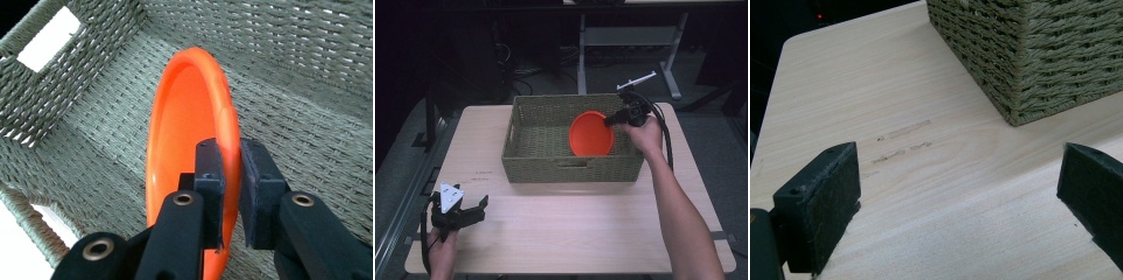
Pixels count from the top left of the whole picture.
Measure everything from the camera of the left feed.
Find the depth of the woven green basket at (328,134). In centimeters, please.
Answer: approximately 23.7 cm
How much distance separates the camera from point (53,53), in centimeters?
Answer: approximately 43.7 cm
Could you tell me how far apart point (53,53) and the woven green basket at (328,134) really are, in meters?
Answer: approximately 0.435 m
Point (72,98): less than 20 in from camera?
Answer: yep
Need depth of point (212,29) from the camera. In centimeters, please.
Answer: approximately 30.8 cm
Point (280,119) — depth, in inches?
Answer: approximately 10.2 in
